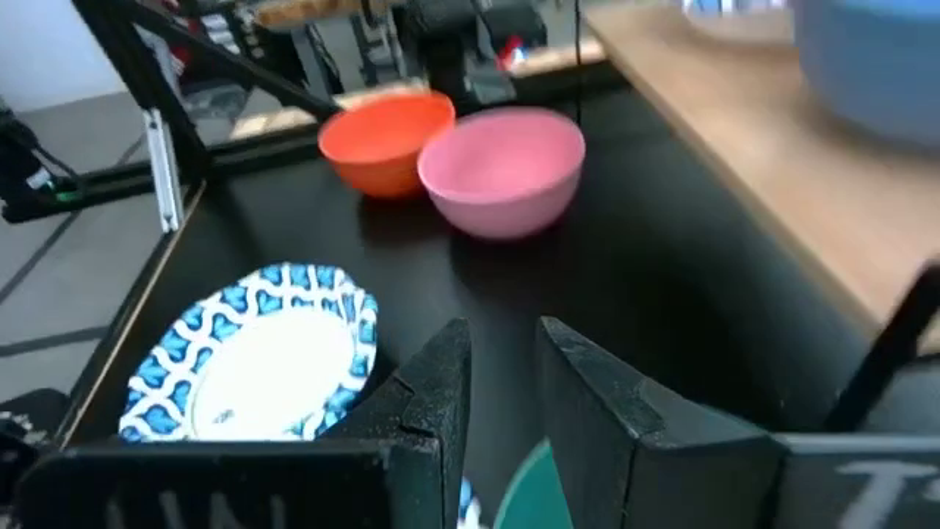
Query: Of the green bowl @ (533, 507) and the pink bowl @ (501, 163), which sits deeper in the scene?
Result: It would be the pink bowl.
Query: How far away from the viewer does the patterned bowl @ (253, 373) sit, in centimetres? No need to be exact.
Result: I'd say 38 cm.
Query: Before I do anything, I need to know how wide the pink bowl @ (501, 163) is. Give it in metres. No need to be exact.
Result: Probably around 0.14 m.
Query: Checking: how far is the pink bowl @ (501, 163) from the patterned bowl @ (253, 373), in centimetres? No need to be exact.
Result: 30 cm
